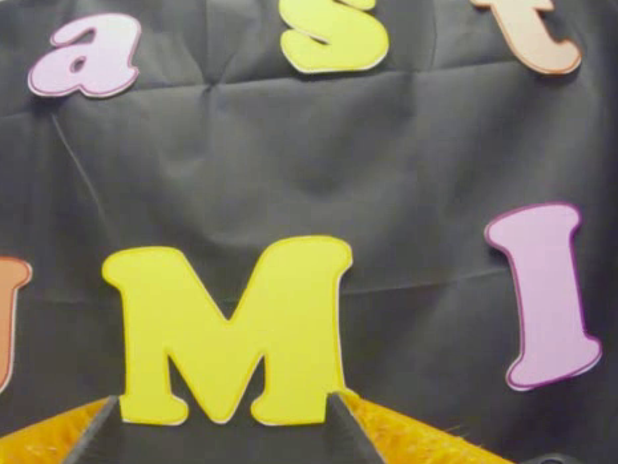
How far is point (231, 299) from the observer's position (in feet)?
1.809

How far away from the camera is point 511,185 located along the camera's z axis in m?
0.586

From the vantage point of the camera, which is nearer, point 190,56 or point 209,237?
point 209,237

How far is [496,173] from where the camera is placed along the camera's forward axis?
0.594m

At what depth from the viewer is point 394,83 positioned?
628 millimetres

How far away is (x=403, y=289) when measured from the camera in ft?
1.834

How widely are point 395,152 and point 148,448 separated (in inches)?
24.08

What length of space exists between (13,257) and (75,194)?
156 mm

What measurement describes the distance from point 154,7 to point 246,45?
9.26 inches

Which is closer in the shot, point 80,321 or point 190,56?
point 80,321

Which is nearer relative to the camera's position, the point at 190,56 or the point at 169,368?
the point at 169,368

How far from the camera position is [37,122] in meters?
0.595

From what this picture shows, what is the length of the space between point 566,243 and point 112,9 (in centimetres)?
94.6

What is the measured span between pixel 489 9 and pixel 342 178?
1.597ft

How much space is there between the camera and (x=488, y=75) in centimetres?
62.1

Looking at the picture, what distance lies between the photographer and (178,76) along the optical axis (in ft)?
2.069

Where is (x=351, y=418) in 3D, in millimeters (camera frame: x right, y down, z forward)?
(18, 76, 140)

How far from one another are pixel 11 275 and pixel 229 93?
480 millimetres

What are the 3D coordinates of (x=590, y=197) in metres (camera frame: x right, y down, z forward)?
(0.454, -0.051, 0.562)

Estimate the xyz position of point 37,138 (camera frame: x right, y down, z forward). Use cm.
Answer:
(-45.1, -17.6, 58.7)

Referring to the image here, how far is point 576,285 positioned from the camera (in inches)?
21.24
